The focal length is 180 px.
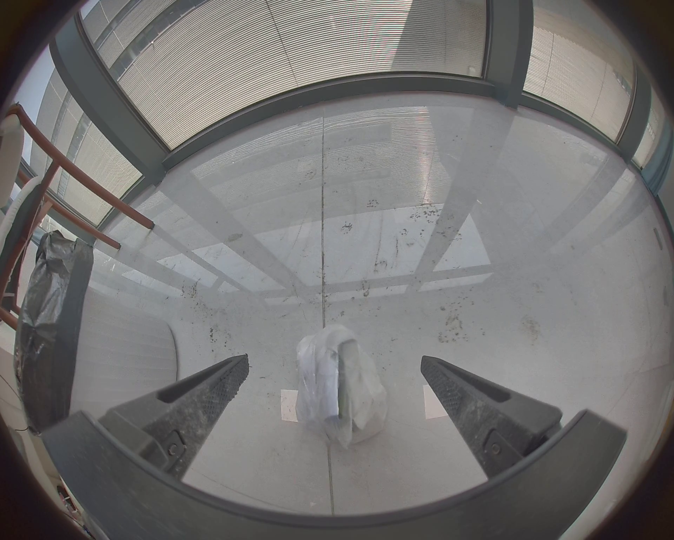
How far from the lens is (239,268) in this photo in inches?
9.95

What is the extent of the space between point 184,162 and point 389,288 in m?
0.916

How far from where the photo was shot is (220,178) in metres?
0.383

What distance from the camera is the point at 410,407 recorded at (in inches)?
5.62

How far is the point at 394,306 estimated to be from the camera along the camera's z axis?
7.46 inches

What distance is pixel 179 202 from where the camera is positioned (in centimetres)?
40.4

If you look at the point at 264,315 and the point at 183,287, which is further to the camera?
the point at 183,287

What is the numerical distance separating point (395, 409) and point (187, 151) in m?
1.013

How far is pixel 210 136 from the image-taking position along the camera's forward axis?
510 mm

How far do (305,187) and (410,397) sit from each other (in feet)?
1.097

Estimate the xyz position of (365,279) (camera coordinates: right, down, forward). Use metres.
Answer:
(0.037, 0.009, 0.209)

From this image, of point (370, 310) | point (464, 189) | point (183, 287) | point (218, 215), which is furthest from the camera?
point (218, 215)

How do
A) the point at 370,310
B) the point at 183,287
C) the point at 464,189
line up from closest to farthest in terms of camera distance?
the point at 370,310, the point at 464,189, the point at 183,287

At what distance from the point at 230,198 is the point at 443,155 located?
431 millimetres

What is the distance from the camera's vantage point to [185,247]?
1.008 feet

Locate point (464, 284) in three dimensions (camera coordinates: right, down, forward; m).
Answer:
(0.150, 0.014, 0.180)

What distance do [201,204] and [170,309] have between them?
0.244 m

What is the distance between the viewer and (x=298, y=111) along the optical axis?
0.460 m

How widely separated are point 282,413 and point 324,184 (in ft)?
1.098

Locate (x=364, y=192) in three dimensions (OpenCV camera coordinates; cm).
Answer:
(4.7, -12.4, 26.7)

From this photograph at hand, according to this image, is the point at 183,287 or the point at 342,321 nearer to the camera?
the point at 342,321

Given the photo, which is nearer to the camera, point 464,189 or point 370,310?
point 370,310

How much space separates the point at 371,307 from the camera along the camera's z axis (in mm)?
194
